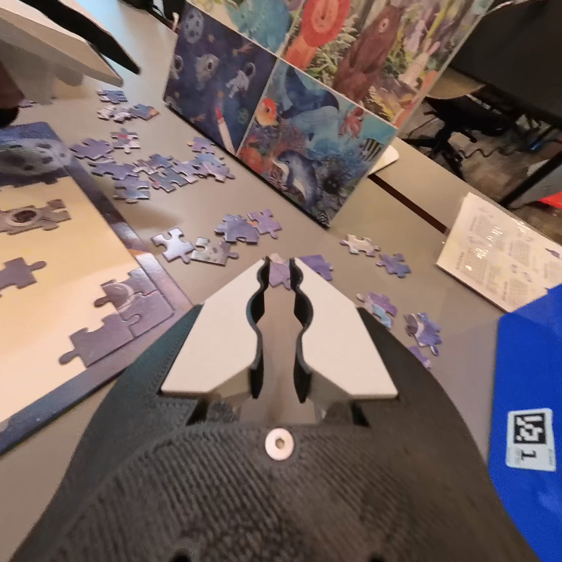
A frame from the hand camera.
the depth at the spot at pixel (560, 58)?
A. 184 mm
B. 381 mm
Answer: A. 184 mm
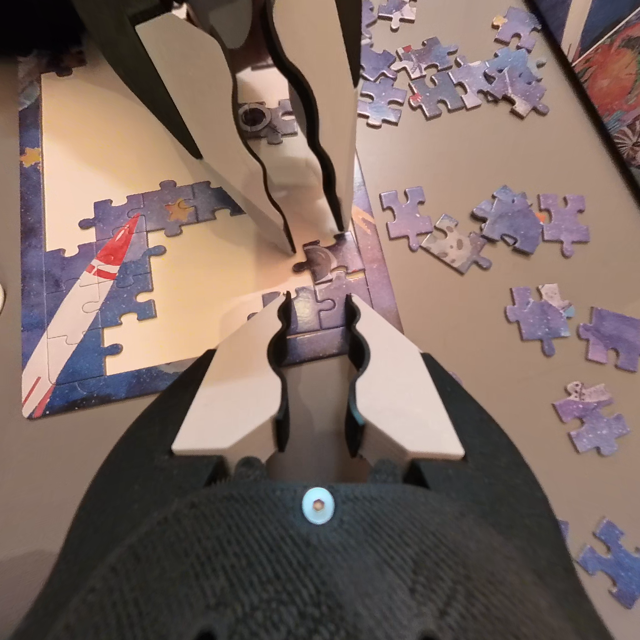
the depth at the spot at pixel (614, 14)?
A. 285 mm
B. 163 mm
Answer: B. 163 mm
